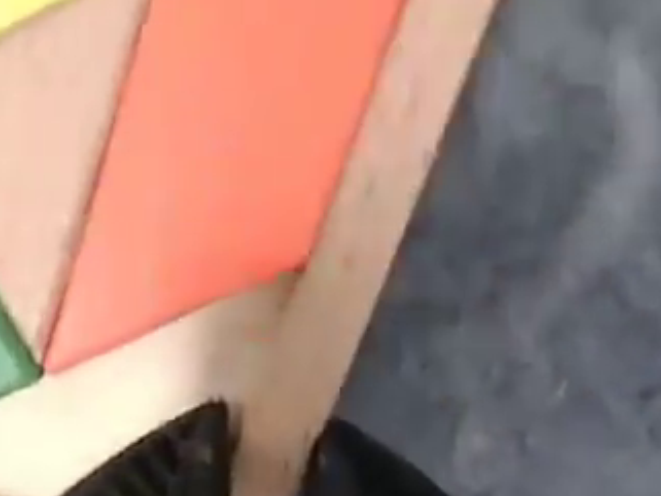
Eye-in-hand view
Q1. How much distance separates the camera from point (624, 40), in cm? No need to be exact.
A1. 11 centimetres

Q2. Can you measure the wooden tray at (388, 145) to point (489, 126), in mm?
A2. 13 millimetres

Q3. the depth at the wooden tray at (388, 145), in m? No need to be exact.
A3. 0.11 metres

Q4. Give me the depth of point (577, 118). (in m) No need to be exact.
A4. 0.11 metres

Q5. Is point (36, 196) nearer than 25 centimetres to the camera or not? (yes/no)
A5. yes

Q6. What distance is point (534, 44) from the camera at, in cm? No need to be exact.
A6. 11 centimetres

